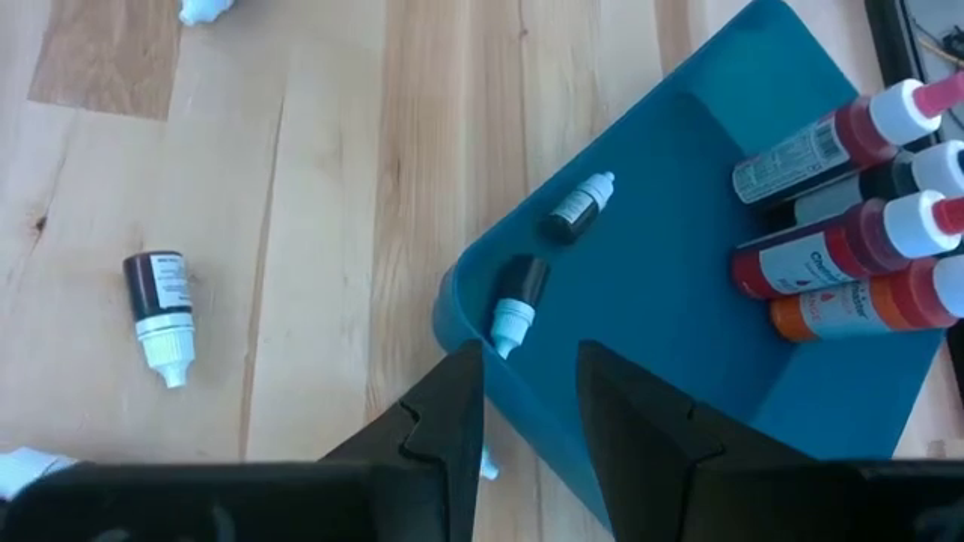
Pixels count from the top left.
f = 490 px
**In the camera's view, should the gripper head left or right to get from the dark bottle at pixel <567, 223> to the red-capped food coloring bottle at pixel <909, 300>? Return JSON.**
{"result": "right"}

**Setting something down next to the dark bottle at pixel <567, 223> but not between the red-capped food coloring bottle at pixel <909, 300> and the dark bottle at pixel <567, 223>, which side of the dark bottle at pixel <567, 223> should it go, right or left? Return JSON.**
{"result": "left"}

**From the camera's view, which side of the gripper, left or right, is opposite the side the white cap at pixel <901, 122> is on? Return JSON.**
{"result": "left"}

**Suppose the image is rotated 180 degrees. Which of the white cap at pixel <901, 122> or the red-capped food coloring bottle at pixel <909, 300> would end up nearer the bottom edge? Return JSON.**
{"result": "the white cap"}

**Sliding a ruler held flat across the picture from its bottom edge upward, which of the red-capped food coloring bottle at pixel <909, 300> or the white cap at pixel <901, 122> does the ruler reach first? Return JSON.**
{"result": "the red-capped food coloring bottle"}

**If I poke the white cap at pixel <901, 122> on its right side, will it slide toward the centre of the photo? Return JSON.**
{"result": "yes"}

